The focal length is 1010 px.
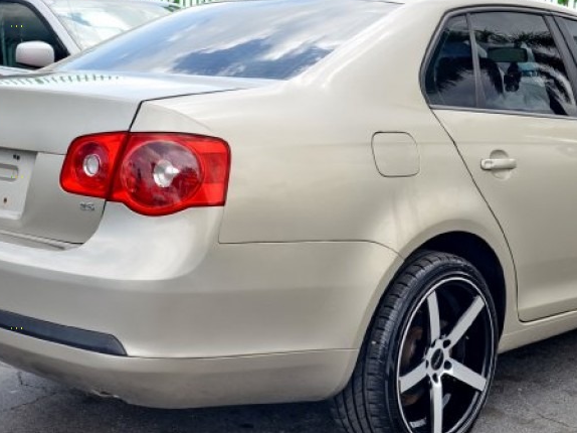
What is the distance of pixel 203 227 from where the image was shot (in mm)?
2725

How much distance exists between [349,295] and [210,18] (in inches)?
56.1

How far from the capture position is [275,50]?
134 inches

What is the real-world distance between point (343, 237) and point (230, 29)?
110cm

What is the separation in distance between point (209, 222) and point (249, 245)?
0.14 metres

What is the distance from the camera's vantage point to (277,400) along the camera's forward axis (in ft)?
9.98

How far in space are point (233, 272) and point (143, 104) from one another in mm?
528

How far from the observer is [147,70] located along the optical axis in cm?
346

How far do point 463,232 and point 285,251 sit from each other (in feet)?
2.63

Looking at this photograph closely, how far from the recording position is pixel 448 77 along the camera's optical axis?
3544 mm

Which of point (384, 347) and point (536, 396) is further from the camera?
point (536, 396)

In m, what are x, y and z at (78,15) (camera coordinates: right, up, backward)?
(-1.52, 1.45, -7.39)

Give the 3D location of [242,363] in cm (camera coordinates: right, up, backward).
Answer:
(-13, -41, -286)

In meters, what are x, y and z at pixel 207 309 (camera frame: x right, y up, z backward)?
(-0.22, -0.25, -2.75)

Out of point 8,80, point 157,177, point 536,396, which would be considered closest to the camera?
point 157,177

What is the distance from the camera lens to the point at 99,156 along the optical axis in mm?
2813

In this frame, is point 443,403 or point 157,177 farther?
point 443,403

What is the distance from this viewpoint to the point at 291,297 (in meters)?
2.89

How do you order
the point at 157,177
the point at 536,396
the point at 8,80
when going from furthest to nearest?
the point at 536,396, the point at 8,80, the point at 157,177

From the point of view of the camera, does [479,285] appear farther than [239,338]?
Yes

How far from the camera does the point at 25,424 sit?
3689 mm

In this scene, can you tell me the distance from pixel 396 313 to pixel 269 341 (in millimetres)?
455

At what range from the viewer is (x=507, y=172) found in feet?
11.7
